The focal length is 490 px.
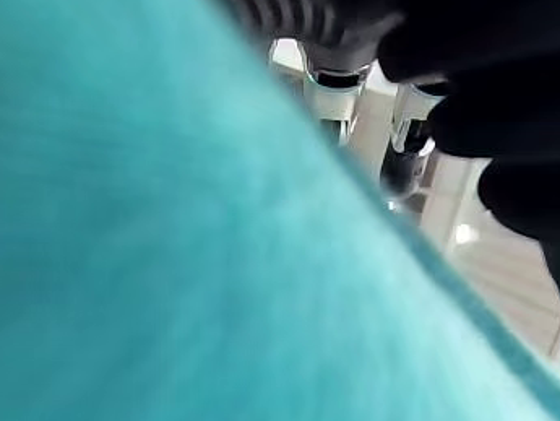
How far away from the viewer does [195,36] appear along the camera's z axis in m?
0.04

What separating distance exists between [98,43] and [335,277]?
1.02 inches

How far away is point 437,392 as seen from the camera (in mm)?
44

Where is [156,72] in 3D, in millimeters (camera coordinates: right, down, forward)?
(-9, -10, 42)

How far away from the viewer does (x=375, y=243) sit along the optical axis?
0.05 meters

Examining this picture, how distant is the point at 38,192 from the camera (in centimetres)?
3.7

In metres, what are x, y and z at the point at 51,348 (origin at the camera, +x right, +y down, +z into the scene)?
(-0.016, 0.010, 0.035)

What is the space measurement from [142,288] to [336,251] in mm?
18

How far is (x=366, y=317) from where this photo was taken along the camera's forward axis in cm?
4.4

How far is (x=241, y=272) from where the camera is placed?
41mm

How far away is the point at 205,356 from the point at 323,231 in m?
0.02

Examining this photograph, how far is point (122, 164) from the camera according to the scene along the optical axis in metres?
0.04

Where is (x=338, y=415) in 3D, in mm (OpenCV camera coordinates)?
(5, 18, 41)

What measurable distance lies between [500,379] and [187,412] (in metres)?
0.04

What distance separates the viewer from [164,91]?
0.139ft

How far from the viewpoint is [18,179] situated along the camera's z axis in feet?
0.12
